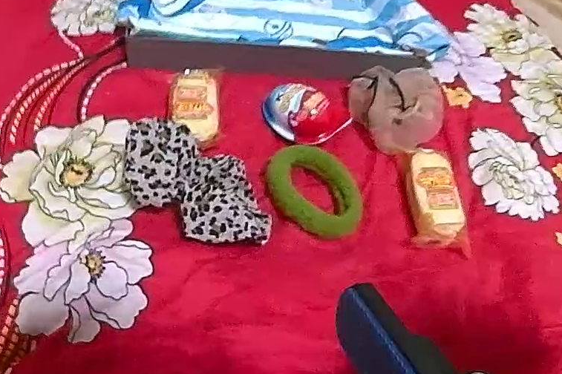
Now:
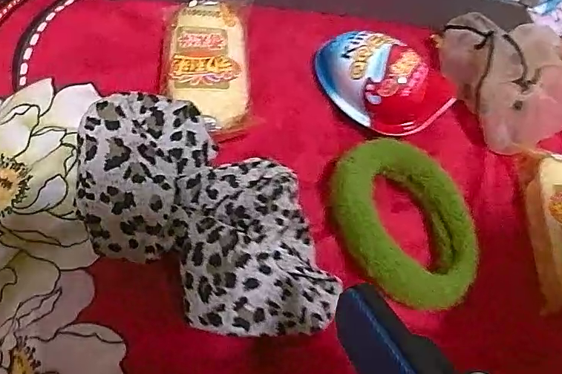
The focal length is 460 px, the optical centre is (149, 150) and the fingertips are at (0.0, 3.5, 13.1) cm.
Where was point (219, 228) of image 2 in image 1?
[200, 185]
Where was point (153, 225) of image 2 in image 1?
[166, 184]
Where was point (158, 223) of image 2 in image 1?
[169, 182]
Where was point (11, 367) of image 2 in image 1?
[87, 262]
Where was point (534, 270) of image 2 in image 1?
[411, 220]
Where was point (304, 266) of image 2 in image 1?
[248, 207]
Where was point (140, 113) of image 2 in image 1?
[158, 128]
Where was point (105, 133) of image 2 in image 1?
[140, 137]
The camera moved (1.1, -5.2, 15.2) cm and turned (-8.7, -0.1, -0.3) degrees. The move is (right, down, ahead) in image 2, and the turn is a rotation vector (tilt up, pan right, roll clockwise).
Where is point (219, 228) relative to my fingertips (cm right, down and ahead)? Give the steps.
In image 1: (200, 185)
Lens distortion: small
With the camera's turn undone = (200, 185) rotated by (8.7, 0.1, 0.3) degrees = (201, 115)
Parallax in y = 115 - 228 = -113 px
Pixels from centre = 115 - 150 = -35 px
Depth = (focal length * move down - pixels from centre * move ahead) / parallax = (460 * (-5.2) - (-35) * 15.2) / (-113) = (-2392 - (-532)) / (-113) = -1860 / (-113) = 16.5 cm
Right of the camera = (x - centre x) * depth / focal length = (219 - 149) * 16.5 / 460 = 2.5 cm
Down from the camera = (y - centre y) * depth / focal length = (228 - 150) * 16.5 / 460 = 2.8 cm
Offset = (right, down, depth) - fingertips = (2.5, 2.8, 16.5) - (0.0, 3.5, 13.1) = (2.5, -0.7, 3.4) cm
If I closed now, would that point be between the fingertips? no
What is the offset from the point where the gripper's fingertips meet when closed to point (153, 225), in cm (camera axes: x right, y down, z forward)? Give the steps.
In image 1: (166, 184)
Lens distortion: small
With the camera's turn undone = (166, 184) rotated by (8.7, 0.1, 0.3) degrees = (167, 114)
Parallax in y = 114 - 225 = -111 px
Pixels from centre = 114 - 150 = -36 px
Depth = (focal length * move down - pixels from centre * move ahead) / parallax = (460 * (-5.2) - (-36) * 15.2) / (-111) = (-2392 - (-547.2)) / (-111) = -1844.8 / (-111) = 16.6 cm
Right of the camera = (x - centre x) * depth / focal length = (153 - 149) * 16.6 / 460 = 0.1 cm
Down from the camera = (y - centre y) * depth / focal length = (225 - 150) * 16.6 / 460 = 2.7 cm
Offset = (right, down, depth) - fingertips = (0.1, 2.7, 16.6) - (0.0, 3.5, 13.1) = (0.1, -0.8, 3.5) cm
If I closed now, would that point be between the fingertips? no
